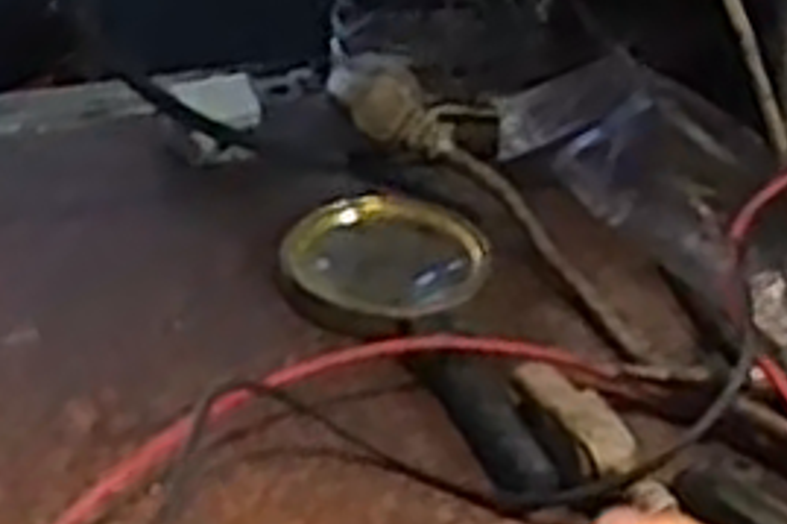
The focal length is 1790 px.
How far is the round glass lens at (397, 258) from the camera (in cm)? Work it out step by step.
Edges: (278, 246), (489, 270)
Actual size ≈ 6.9 cm
Size in pixels = √((489 - 278)² + (270 - 246)²) = 212 px
Distance = focal length · actual size / size in pixels = 1790 · 6.9 / 212 = 58.3 cm
